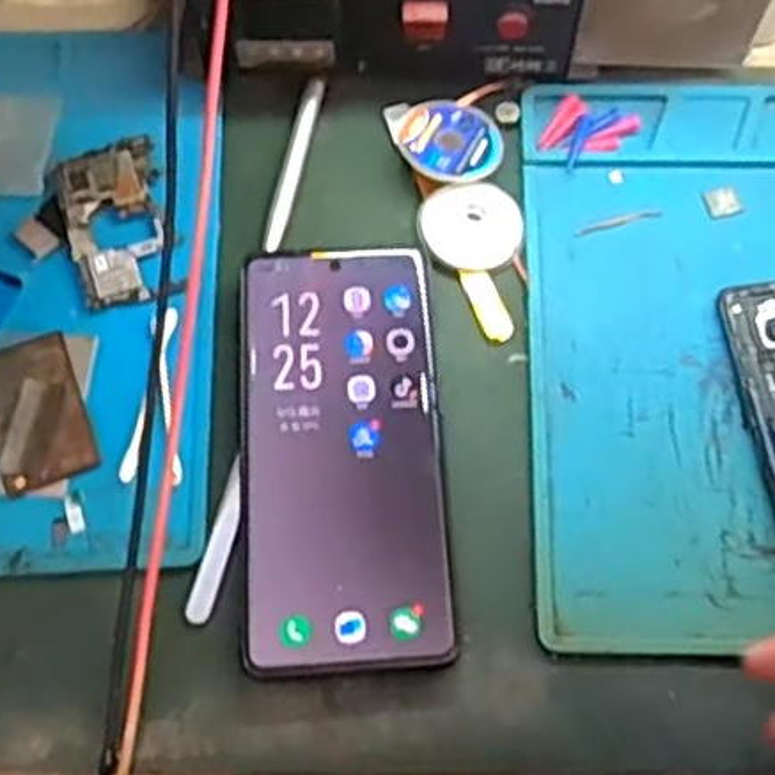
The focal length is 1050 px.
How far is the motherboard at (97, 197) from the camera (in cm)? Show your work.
Opposite edges: (100, 147), (120, 307)
Actual span ≈ 6.8 cm
Span in pixels = √((120 − 100)² + (307 − 147)²) = 161 px
Depth = focal length × actual span ÷ span in pixels = 1050 × 6.8 ÷ 161 = 44.3 cm
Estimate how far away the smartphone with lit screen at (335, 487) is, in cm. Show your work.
Opposite edges: (327, 250), (352, 671)
Actual span ≈ 16.2 cm
Span in pixels = √((352 − 327)² + (671 − 250)²) = 422 px
Depth = focal length × actual span ÷ span in pixels = 1050 × 16.2 ÷ 422 = 40.3 cm
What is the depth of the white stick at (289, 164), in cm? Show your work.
Opposite edges: (317, 76), (269, 253)
Actual span ≈ 8.0 cm
Span in pixels = √((317 − 269)² + (253 − 76)²) = 183 px
Depth = focal length × actual span ÷ span in pixels = 1050 × 8.0 ÷ 183 = 45.9 cm
